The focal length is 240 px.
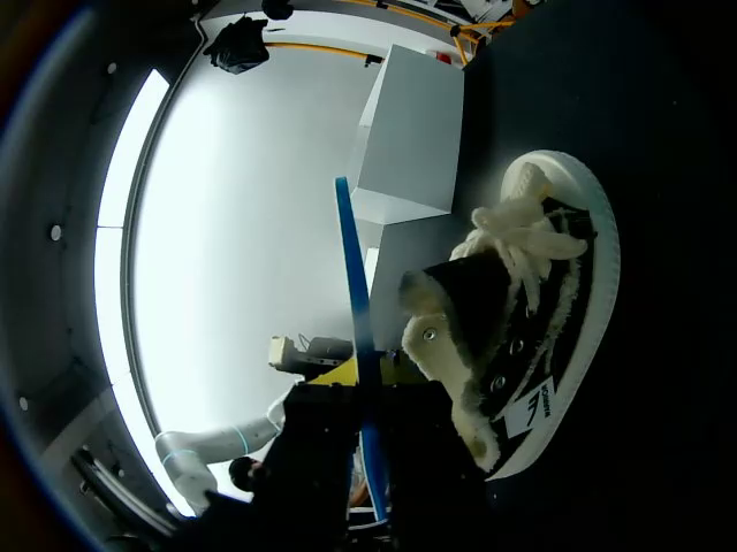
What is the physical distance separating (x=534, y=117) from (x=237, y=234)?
154.6 cm

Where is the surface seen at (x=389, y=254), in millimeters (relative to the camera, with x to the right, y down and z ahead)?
(48, -49, 601)

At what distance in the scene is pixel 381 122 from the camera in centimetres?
28.9

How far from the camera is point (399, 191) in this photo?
1.024ft

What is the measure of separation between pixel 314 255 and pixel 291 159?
0.646m

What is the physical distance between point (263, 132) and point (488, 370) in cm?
172.1

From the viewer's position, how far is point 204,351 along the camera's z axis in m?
1.336

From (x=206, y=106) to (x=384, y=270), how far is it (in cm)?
180.8

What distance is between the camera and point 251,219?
135.3 centimetres

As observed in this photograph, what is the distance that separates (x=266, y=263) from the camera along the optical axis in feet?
4.621

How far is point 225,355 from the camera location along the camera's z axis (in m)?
1.375

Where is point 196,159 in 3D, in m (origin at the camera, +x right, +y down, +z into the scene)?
(-1.190, -0.788, 1.200)

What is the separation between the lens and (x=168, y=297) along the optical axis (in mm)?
1265

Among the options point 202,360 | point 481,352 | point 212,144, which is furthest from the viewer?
point 202,360

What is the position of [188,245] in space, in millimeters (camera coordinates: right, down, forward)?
(-1208, -191, 1270)

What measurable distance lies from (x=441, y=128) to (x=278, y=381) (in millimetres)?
1694

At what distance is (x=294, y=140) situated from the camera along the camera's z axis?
1.348 m

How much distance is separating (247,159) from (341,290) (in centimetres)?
107.1

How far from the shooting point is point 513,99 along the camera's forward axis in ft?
0.640

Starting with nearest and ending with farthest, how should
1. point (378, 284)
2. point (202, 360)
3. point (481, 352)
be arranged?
point (481, 352) → point (378, 284) → point (202, 360)

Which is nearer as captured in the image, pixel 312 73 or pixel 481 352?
pixel 481 352

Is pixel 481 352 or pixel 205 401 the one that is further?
pixel 205 401
